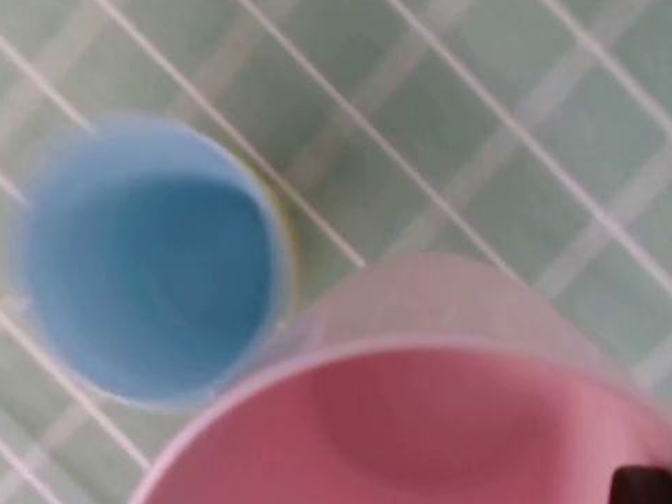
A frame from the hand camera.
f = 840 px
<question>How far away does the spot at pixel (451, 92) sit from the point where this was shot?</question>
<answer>About 328 millimetres.</answer>
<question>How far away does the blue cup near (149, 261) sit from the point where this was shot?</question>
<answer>About 307 millimetres.</answer>
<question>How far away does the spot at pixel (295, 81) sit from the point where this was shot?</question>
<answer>About 332 millimetres.</answer>
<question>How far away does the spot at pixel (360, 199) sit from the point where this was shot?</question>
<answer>About 332 millimetres.</answer>
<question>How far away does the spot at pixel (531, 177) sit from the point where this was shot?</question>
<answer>About 327 millimetres.</answer>
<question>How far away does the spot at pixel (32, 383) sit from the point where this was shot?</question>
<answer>About 345 millimetres.</answer>
